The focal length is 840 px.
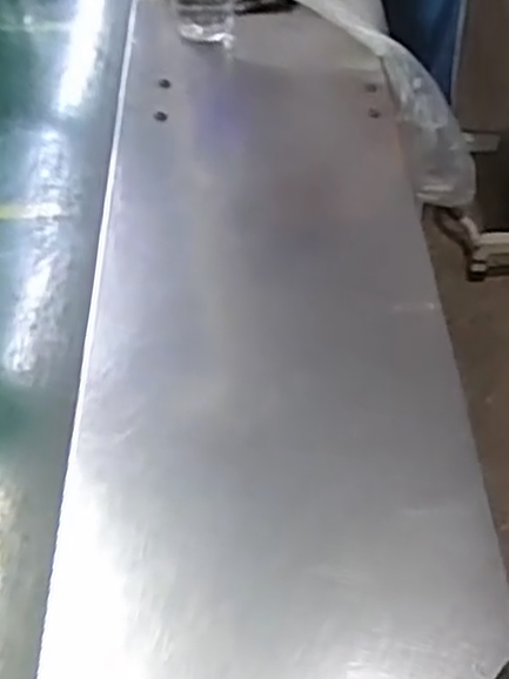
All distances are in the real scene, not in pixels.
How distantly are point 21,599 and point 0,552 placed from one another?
0.038 m

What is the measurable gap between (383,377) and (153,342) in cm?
17.3

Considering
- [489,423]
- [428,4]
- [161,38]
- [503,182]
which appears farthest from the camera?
[503,182]

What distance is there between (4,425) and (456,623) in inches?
13.43

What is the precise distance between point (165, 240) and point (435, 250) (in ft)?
3.555

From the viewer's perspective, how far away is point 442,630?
1.511 ft

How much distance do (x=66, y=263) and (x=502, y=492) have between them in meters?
0.888

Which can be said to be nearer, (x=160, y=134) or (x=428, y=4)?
(x=160, y=134)

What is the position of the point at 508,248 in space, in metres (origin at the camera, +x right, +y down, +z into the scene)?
(0.505, -0.182, 1.643)

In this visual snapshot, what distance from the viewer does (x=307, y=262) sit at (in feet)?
2.429

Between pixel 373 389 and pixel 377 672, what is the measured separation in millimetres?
208

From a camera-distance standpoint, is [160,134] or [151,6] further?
[151,6]

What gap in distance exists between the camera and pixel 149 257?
701 mm

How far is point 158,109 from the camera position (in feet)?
2.707

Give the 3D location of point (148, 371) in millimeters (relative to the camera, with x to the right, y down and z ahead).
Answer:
(-74, 24, 612)

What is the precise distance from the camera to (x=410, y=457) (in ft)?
1.796

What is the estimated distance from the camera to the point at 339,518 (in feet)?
1.695

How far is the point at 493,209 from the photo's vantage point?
1.706 metres

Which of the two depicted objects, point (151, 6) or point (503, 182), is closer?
point (151, 6)

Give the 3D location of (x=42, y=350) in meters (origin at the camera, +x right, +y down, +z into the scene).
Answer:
(-0.158, 0.010, 0.660)

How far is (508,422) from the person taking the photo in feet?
4.695

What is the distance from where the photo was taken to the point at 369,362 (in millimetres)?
612

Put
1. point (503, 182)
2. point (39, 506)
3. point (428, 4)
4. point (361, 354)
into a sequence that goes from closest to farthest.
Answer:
point (39, 506) < point (361, 354) < point (428, 4) < point (503, 182)
